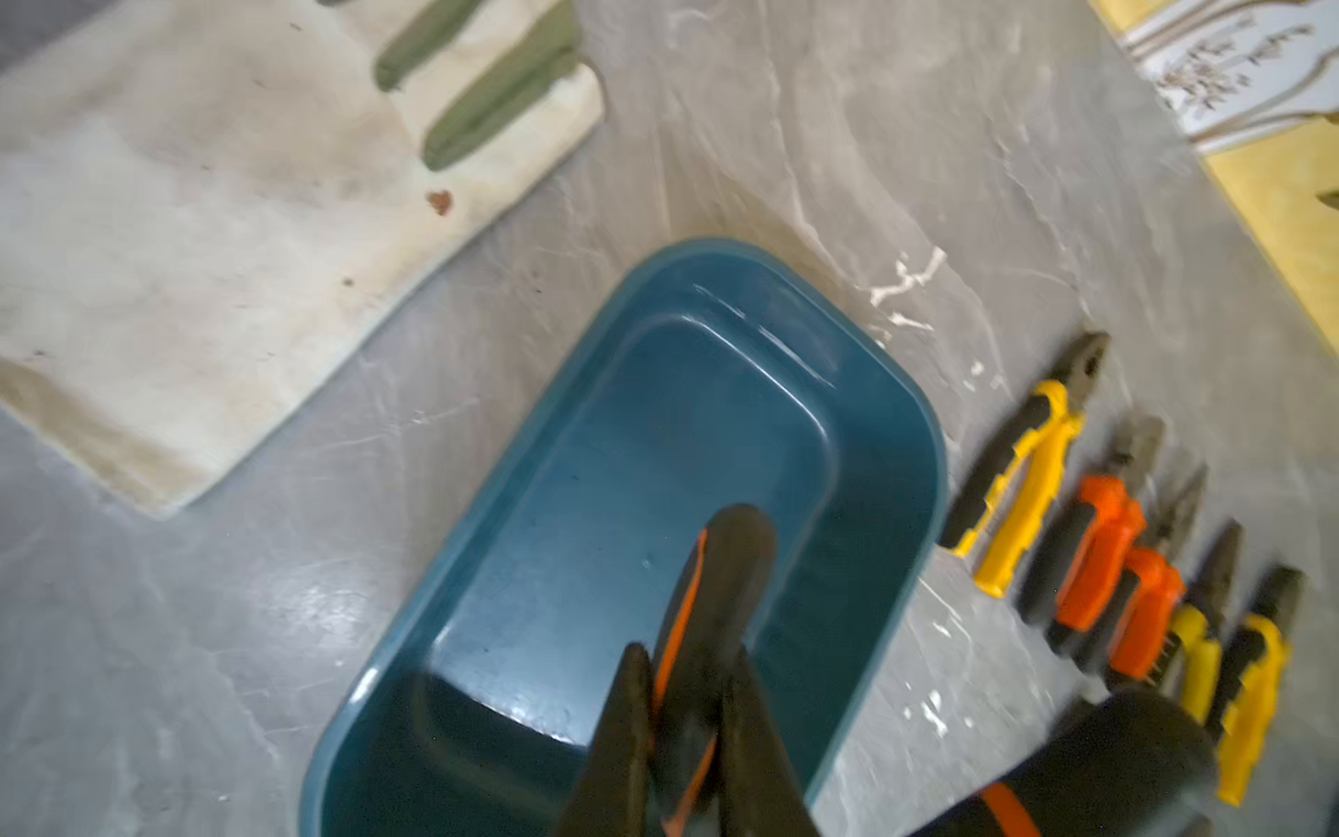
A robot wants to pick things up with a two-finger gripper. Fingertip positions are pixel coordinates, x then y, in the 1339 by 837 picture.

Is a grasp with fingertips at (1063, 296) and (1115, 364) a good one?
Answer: No

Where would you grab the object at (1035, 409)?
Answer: [[979, 409], [1061, 495]]

